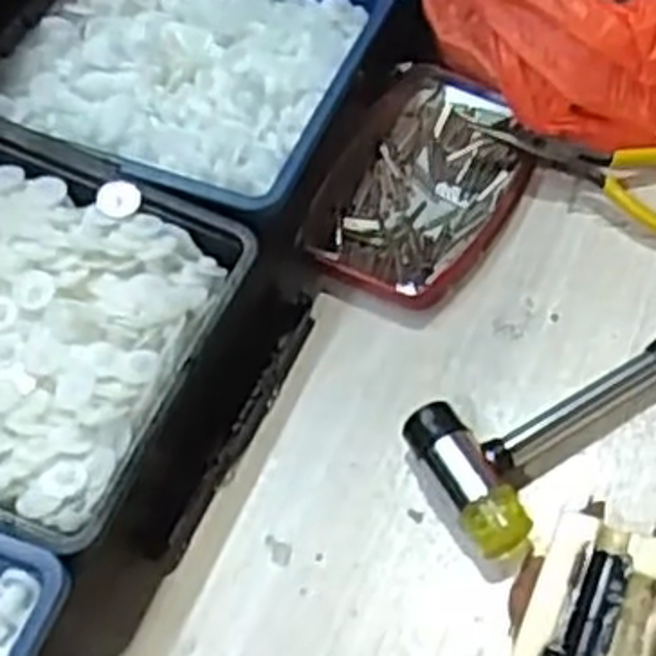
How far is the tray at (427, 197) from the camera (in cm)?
51.9
